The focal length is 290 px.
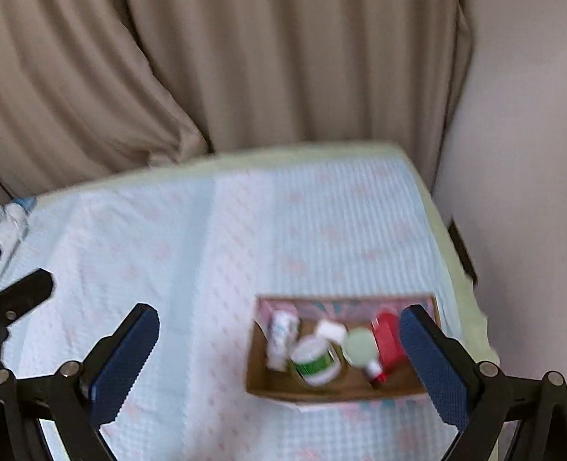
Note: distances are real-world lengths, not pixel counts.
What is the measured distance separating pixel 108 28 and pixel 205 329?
2.697 feet

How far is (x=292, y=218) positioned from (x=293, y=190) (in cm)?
10.0

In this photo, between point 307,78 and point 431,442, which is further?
point 307,78

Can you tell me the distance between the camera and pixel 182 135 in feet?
2.875

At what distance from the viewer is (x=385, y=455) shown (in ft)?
1.157

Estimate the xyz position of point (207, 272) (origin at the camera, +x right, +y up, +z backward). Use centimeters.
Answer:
(-18.1, -10.0, -66.1)

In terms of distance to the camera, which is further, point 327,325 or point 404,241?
point 404,241

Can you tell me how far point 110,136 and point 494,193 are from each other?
1.241 meters

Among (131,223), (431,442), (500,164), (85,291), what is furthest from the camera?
(131,223)

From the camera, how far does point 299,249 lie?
2.188 ft

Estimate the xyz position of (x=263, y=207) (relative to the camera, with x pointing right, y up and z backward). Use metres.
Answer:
(-0.053, 0.062, -0.765)

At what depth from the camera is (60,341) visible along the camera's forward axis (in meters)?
0.556

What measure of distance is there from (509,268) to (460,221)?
289 mm

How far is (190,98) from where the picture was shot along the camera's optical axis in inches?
31.00

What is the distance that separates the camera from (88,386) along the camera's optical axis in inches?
2.34

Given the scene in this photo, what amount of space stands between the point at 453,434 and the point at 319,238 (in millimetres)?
534

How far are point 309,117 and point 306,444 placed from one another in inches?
33.87

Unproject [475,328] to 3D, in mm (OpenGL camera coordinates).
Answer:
(415, -211, -482)

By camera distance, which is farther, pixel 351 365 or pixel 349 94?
pixel 349 94

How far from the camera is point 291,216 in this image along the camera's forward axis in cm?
73.1

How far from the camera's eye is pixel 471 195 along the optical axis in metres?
0.725

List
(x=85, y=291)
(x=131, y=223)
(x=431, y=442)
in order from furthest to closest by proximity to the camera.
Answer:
(x=131, y=223), (x=85, y=291), (x=431, y=442)

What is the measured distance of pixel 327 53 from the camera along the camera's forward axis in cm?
65.8
